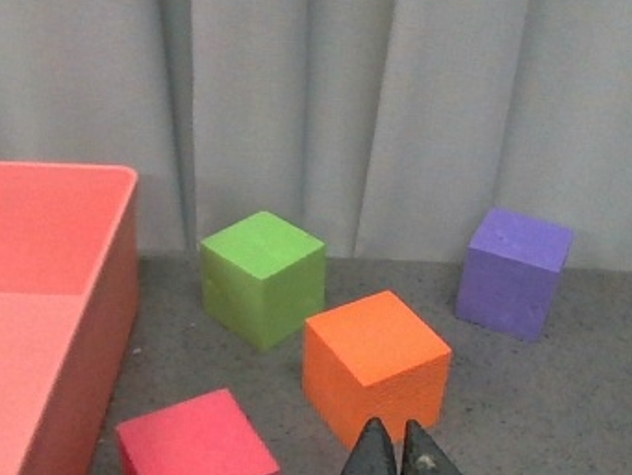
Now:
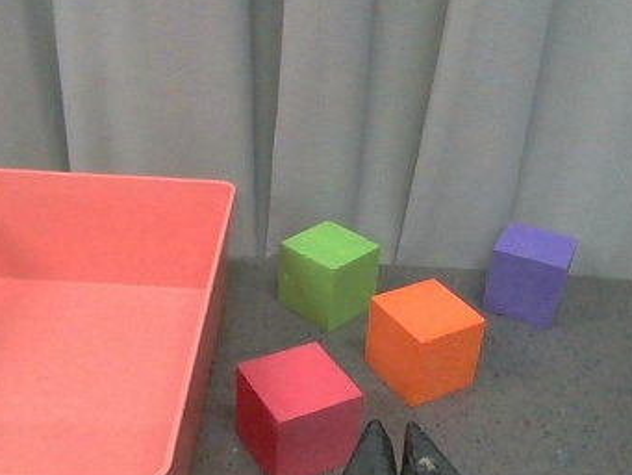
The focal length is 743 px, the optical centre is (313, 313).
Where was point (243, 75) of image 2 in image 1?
[150, 28]
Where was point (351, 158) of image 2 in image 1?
[292, 132]
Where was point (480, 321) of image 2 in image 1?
[445, 352]
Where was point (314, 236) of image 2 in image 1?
[243, 232]
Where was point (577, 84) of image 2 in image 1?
[575, 34]
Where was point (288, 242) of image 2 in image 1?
[209, 240]
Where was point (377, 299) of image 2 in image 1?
[313, 322]
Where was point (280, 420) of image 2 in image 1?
out of view
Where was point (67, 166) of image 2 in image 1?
out of view
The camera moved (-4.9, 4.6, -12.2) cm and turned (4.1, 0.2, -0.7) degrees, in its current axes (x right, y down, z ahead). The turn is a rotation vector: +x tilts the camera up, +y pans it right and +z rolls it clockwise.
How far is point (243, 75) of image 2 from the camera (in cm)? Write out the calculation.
Match in image 1: (150, 28)
Lens distortion: small
Without the rotation = (150, 28) rotated by (-4.1, -0.2, 0.7) degrees = (154, 85)
Shift in x = 154 - 243 = -89 px
Pixels from centre = 154 - 313 = -159 px
Depth = (focal length × move right - pixels from centre × move ahead) / shift = (743 × (-4.9) - (-159) × (-12.2)) / (-89) = (-3640.7 - 1939.8) / (-89) = -5580.5 / (-89) = 62.7 cm
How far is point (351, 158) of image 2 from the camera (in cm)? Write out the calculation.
Match in image 1: (292, 132)
Lens distortion: small
Without the rotation = (292, 132) rotated by (-4.1, -0.2, 0.7) degrees = (292, 187)
Shift in x = 292 - 351 = -59 px
Pixels from centre = 292 - 313 = -21 px
Depth = (focal length × move right - pixels from centre × move ahead) / shift = (743 × (-4.9) - (-21) × (-12.2)) / (-59) = (-3640.7 - 256.2) / (-59) = -3896.9 / (-59) = 66.0 cm
